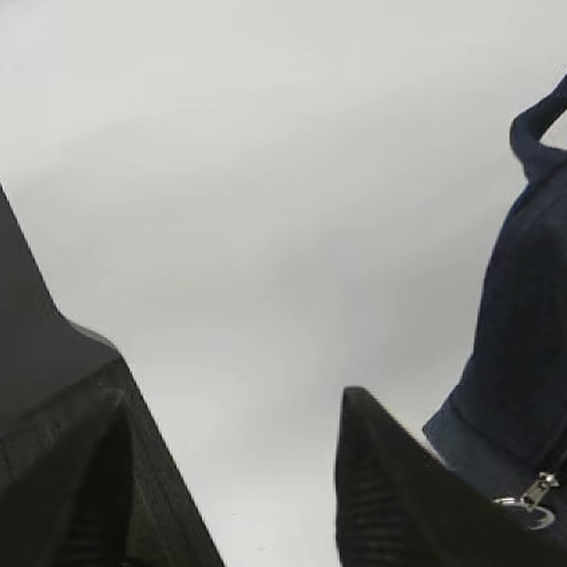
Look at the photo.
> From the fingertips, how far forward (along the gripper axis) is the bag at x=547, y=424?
3.3 inches
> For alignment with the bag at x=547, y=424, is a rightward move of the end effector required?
yes
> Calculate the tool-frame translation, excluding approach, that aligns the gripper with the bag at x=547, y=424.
4.3 inches right, 2.4 inches down
